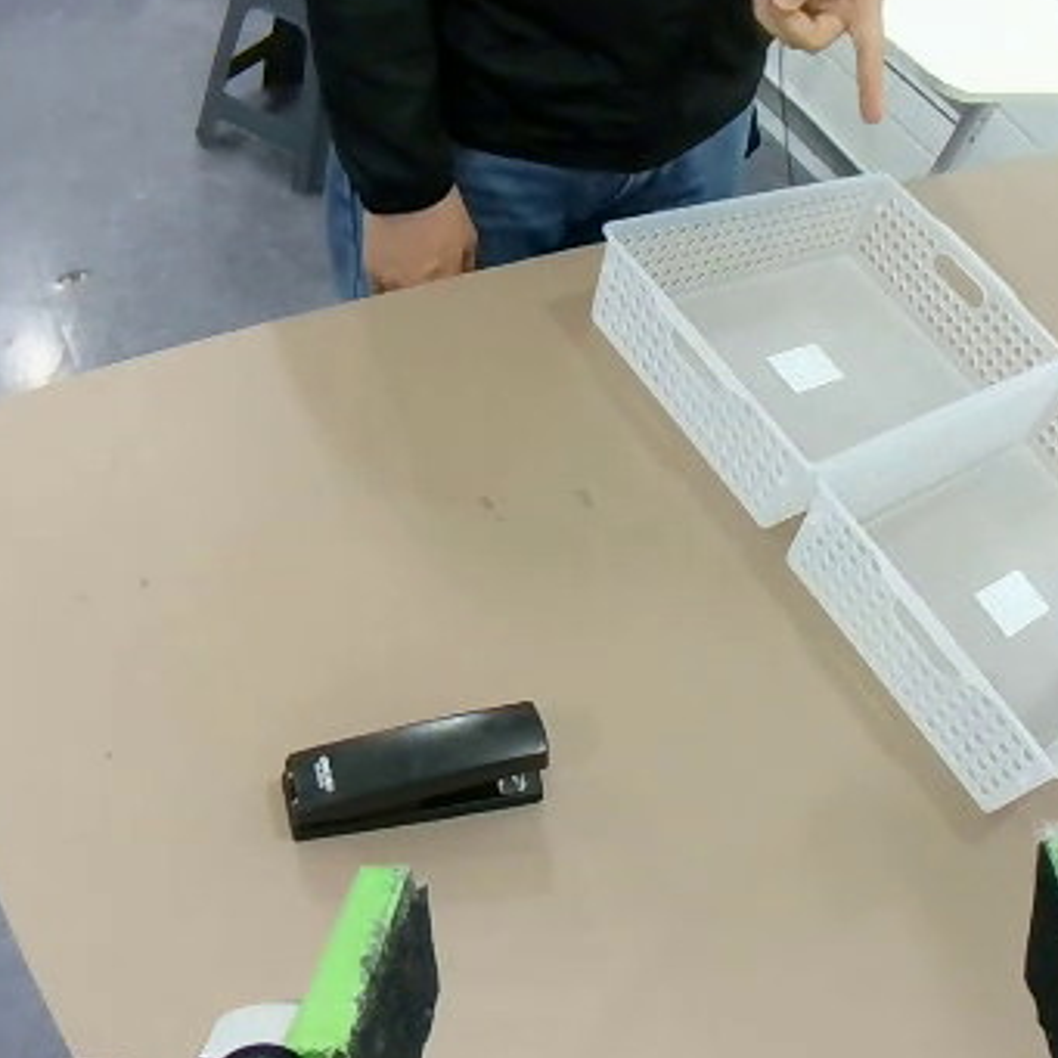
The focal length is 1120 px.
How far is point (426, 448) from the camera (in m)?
0.617
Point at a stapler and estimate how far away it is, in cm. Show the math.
Pixel: (417, 764)
Opposite edges: (283, 793), (546, 750)
Apparent size = √((546 - 283)² + (793 - 750)²) = 266 px
Actual size ≈ 11.6 cm
Distance from the camera = focal length · actual size / apparent size = 1120 · 11.6 / 266 = 48.8 cm
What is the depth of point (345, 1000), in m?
0.113
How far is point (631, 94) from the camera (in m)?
0.738
